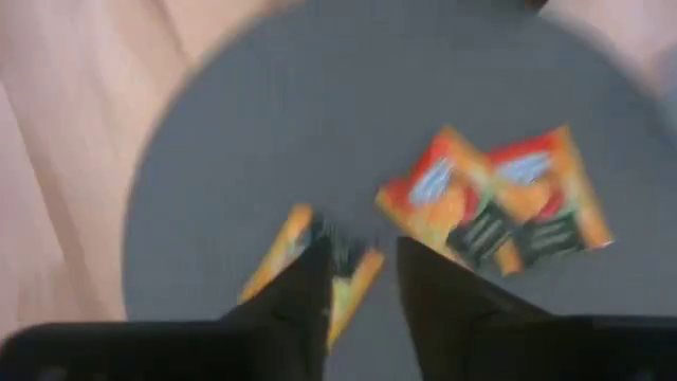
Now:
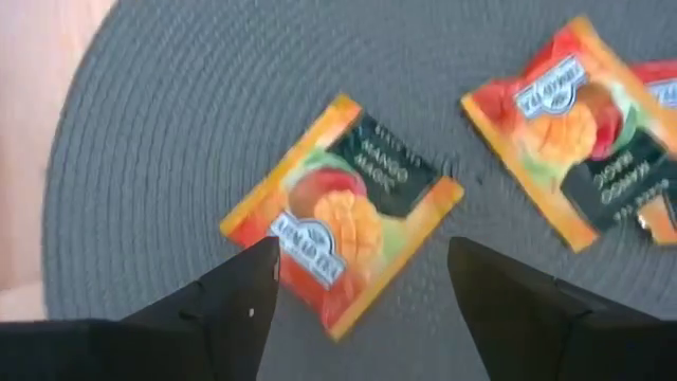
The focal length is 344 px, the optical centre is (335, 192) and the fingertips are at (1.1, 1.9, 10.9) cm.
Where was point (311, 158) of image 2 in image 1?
[286, 247]
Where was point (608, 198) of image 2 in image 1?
[476, 247]
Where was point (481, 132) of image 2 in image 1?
[391, 217]
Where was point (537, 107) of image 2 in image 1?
[424, 195]
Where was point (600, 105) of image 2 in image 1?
[464, 187]
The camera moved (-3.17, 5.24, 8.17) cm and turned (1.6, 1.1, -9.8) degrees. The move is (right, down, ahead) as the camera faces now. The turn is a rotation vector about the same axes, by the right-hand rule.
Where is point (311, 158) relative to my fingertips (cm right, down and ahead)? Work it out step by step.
Match in image 1: (286, 247)
Lens distortion: small
Corrected for the turn = (286, 247) rotated by (-1.6, -1.1, 9.8) degrees = (269, 247)
Parallax in y = 247 - 158 = 89 px
Pixels from centre = 247 - 192 = 55 px
Depth = (focal length · move down - pixels from centre · move ahead) / parallax = (344 · 5.24 - 55 · 8.17) / 89 = (1802.56 - 449.35) / 89 = 1353.21 / 89 = 15.2 cm
Right of the camera = (x - centre x) · depth / focal length = (311 - 335) · 15.2 / 344 = -1.1 cm
Down from the camera = (y - centre y) · depth / focal length = (158 - 192) · 15.2 / 344 = -1.5 cm
Offset = (right, down, depth) - fingertips = (-1.1, -1.5, 15.2) - (1.1, 1.9, 10.9) = (-2.2, -3.4, 4.3) cm
Between the fingers? no
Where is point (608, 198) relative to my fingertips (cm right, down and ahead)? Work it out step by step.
Match in image 1: (476, 247)
Lens distortion: small
Corrected for the turn = (476, 247) rotated by (-1.6, -1.1, 9.8) degrees = (457, 279)
Parallax in x = 457 - 608 = -151 px
Pixels from centre = 457 - 335 = 122 px
Depth = (focal length · move right - pixels from centre · move ahead) / parallax = (344 · (-3.17) - 122 · 8.17) / (-151) = (-1090.48 - 996.74) / (-151) = -2087.22 / (-151) = 13.8 cm
Right of the camera ≈ 11.1 cm
Down from the camera ≈ 0.2 cm
Offset = (right, down, depth) - fingertips = (11.1, 0.2, 13.8) - (1.1, 1.9, 10.9) = (10.0, -1.7, 2.9) cm
Between the fingers? no
